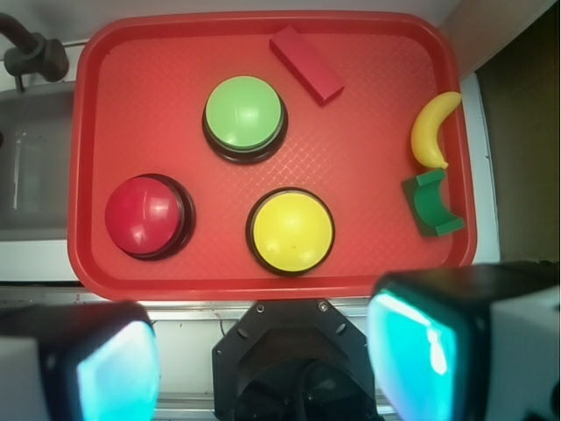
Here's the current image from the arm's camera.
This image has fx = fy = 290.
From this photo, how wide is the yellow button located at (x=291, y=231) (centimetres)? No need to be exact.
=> Just about 8 centimetres.
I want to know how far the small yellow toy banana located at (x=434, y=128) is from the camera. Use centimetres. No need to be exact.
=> The depth is 28 centimetres.
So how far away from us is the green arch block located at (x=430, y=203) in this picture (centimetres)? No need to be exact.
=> That's 28 centimetres.
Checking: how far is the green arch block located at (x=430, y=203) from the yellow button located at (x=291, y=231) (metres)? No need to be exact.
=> About 0.15 metres apart.
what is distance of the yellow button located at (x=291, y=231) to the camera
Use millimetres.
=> 255 millimetres, roughly.
